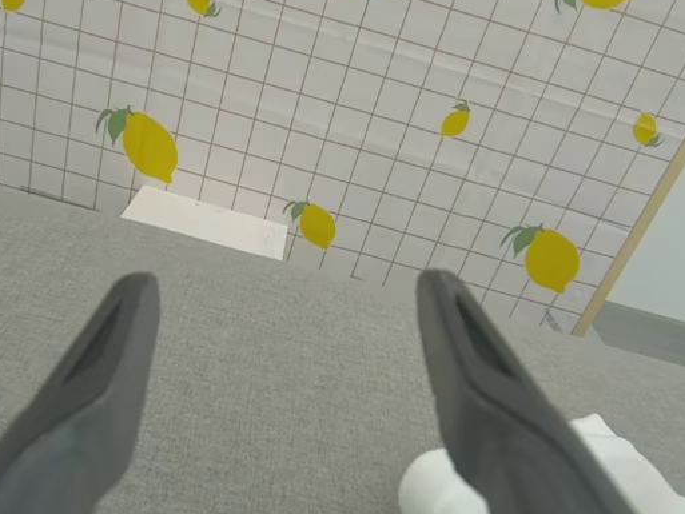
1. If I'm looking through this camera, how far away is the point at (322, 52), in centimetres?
About 83.9 centimetres.
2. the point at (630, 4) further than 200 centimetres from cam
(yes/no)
No
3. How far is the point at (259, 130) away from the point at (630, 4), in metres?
Looks like 0.476 metres.
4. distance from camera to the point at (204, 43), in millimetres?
It's 830 millimetres away.
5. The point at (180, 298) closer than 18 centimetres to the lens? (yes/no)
No
